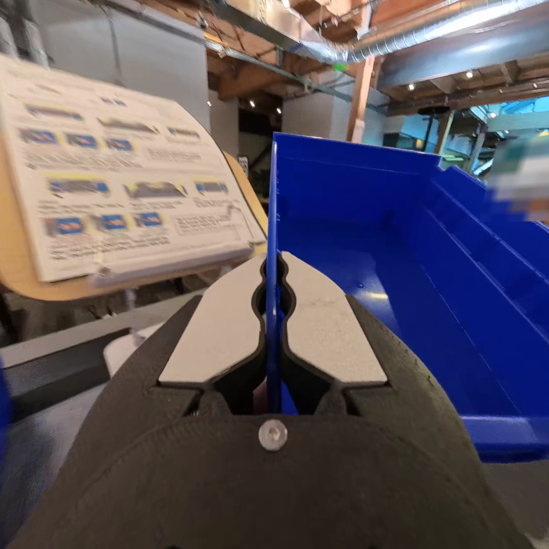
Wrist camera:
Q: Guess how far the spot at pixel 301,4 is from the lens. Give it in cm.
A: 359.6
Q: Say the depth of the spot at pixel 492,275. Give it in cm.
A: 20.3
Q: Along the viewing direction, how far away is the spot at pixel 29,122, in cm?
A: 28.7
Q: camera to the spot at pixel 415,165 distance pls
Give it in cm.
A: 29.1
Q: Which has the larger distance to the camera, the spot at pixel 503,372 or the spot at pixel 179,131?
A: spot at pixel 179,131
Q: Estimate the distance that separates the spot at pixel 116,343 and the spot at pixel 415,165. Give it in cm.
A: 52.4
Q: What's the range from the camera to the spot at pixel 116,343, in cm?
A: 39.2
